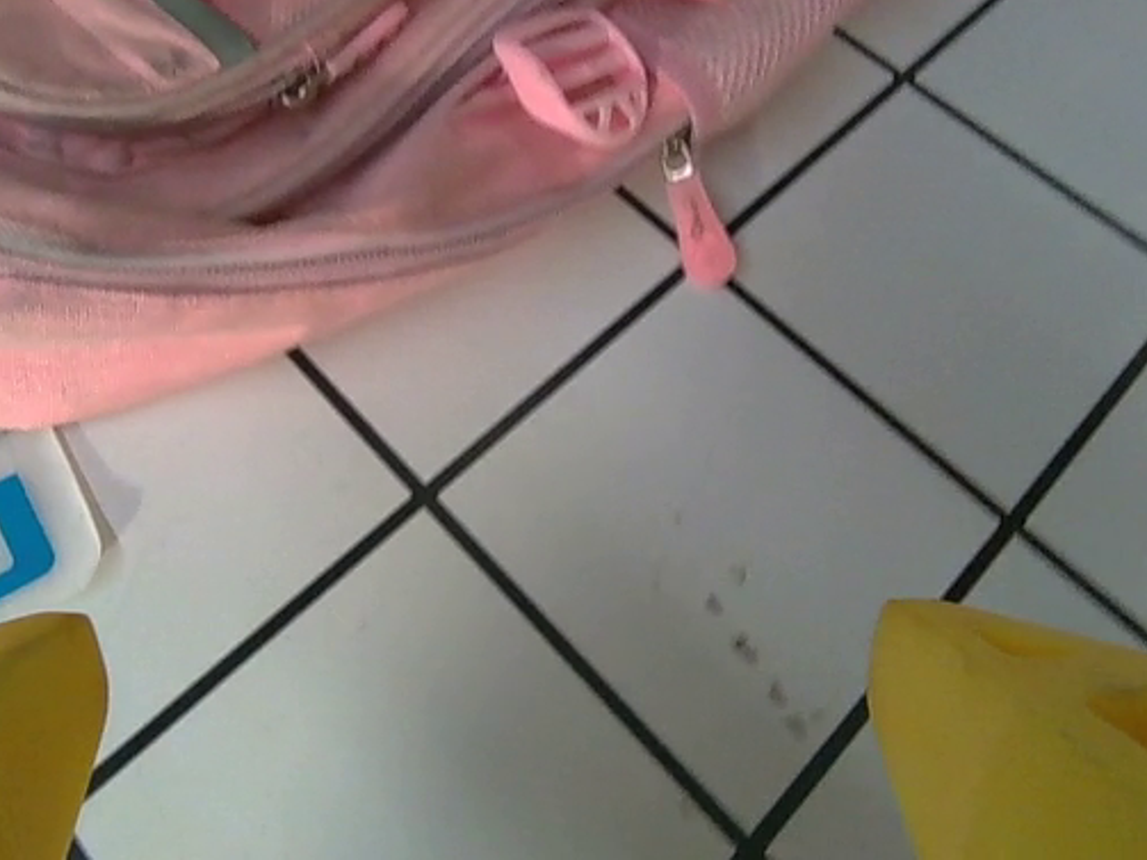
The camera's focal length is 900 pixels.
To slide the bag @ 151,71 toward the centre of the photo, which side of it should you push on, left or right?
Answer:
left
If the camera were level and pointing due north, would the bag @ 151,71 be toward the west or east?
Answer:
west
